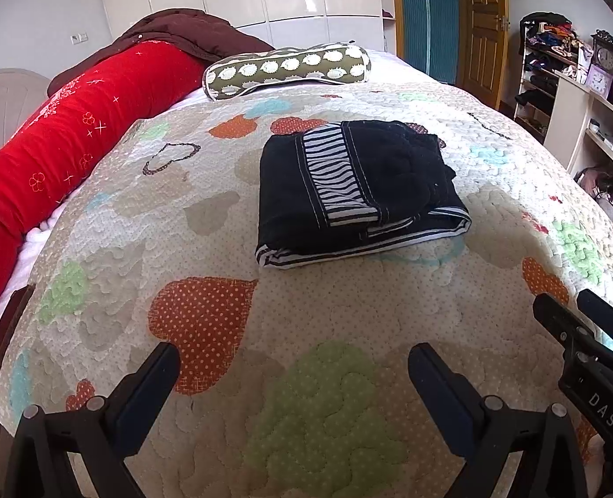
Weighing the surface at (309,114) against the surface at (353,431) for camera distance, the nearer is the surface at (353,431).
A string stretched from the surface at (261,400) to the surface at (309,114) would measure 0.40 meters.
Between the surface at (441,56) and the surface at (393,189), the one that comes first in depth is the surface at (393,189).
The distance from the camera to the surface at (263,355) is 0.16 meters.
